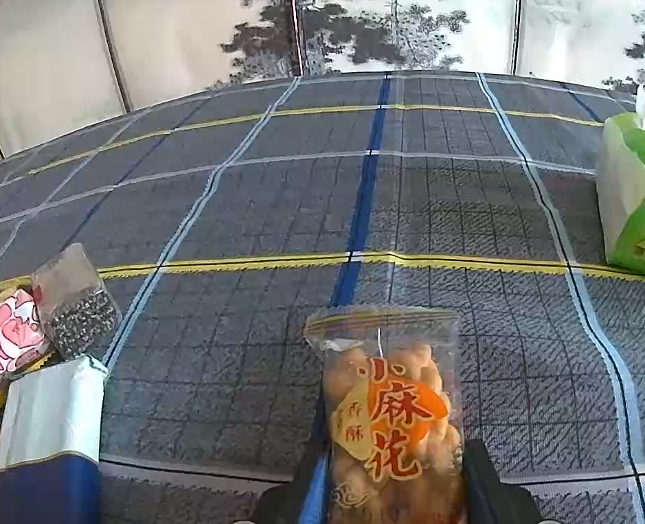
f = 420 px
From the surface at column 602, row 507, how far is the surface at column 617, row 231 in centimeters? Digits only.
13.0
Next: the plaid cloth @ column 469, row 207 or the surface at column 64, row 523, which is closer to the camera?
surface at column 64, row 523
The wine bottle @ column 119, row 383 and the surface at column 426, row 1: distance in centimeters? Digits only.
Not in this picture.
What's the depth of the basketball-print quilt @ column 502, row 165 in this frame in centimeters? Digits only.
Can't see any basketball-print quilt.
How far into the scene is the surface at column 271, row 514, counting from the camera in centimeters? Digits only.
7.8
